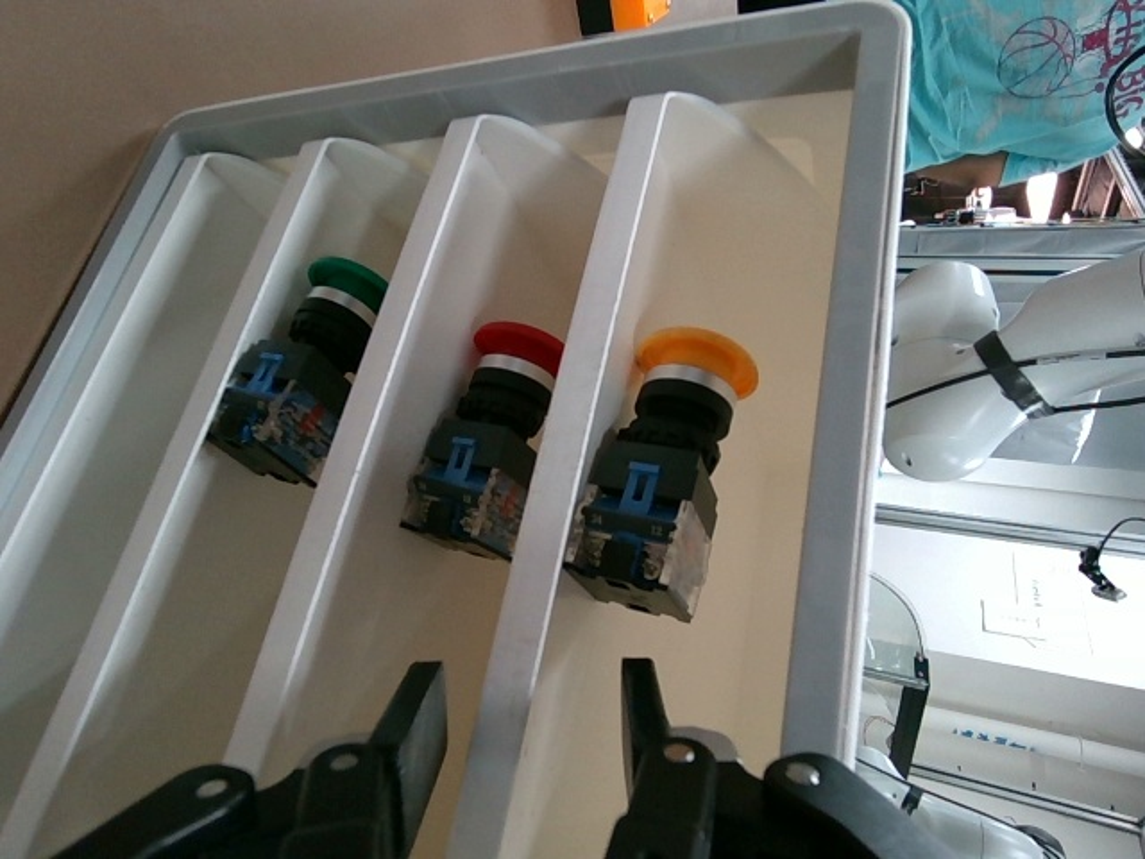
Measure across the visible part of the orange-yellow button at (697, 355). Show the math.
Real span ≈ 3.3 cm
Edge pixels: (645, 341), (757, 373)
Apparent span = √((757 − 645)² + (373 − 341)²) = 116 px
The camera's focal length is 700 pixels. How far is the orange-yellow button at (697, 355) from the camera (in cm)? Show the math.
Distance from the camera = focal length × real span ÷ apparent span = 700 × 3.3 ÷ 116 = 19.9 cm
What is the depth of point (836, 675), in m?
0.12
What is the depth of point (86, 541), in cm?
25.3
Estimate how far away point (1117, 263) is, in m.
0.60
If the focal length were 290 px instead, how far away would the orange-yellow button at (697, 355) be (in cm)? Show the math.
Distance from the camera = focal length × real span ÷ apparent span = 290 × 3.3 ÷ 116 = 8.2 cm
